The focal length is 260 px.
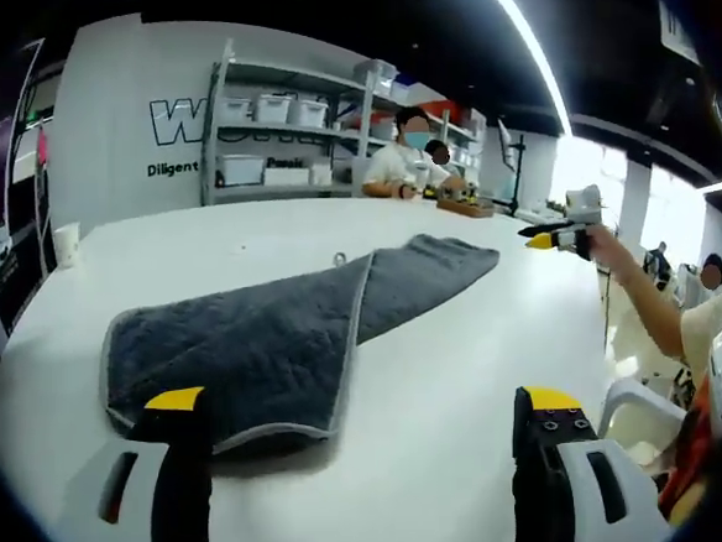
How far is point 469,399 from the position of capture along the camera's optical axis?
7.57 inches

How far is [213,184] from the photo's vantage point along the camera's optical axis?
1793 mm

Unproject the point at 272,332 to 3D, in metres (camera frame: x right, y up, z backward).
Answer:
(-0.084, -0.058, -0.234)

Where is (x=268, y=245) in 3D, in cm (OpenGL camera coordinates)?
(-18.3, 5.1, -49.9)

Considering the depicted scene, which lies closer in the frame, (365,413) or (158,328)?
(365,413)

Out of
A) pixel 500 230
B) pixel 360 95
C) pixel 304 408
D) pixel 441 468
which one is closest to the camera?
pixel 441 468

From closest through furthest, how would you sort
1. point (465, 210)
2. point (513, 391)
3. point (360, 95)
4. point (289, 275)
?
point (513, 391) < point (289, 275) < point (465, 210) < point (360, 95)

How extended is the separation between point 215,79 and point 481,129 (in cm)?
475.7

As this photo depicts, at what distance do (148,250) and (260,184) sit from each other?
1991mm

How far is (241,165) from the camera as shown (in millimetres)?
2032

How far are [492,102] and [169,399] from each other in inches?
223.85

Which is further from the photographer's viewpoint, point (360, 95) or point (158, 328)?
point (360, 95)

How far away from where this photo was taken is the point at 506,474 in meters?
0.119

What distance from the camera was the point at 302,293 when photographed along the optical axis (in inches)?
12.51

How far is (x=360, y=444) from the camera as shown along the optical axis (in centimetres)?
14.9

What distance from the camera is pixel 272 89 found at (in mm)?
2193

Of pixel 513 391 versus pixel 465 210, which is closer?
pixel 513 391

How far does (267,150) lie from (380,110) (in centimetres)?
162.7

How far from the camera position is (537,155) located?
455.0cm

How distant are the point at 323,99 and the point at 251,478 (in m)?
3.394

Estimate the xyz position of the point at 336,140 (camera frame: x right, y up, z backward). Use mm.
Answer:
(-301, 1630, -2986)

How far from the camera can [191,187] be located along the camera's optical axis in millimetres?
2082

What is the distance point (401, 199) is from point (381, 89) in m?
1.944
